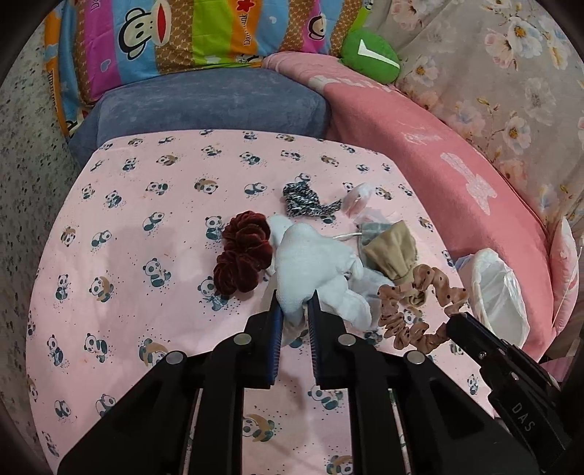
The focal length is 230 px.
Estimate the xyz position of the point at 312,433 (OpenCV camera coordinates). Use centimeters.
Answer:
(1.4, 18.2, 15.3)

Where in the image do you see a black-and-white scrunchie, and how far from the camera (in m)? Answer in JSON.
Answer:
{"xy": [303, 199], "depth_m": 0.284}

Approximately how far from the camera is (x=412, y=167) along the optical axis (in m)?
0.505

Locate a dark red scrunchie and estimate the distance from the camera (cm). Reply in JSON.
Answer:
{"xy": [243, 256], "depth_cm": 20.6}

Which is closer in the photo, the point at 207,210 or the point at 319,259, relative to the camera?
the point at 319,259

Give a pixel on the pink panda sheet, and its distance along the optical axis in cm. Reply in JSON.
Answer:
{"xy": [146, 227], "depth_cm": 23.0}

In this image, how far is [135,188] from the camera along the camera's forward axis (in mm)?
257

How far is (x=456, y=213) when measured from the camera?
1.474 feet

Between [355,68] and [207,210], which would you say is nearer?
[207,210]

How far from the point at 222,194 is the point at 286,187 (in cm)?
8.6

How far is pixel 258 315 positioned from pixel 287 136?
1.302 feet

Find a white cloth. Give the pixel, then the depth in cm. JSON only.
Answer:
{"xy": [310, 263], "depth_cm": 11.1}

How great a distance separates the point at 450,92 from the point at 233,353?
4.190ft

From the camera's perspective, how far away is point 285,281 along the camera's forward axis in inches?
4.07

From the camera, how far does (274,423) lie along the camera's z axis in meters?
0.153

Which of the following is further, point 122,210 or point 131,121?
point 131,121

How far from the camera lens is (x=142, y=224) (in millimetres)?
231

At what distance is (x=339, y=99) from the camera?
603 mm

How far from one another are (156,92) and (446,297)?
73.4 centimetres

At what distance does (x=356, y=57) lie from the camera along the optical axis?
2.783 ft

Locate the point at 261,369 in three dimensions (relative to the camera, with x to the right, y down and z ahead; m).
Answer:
(-0.012, 0.043, 0.065)

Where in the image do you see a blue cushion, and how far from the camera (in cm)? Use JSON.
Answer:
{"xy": [208, 102], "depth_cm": 44.3}
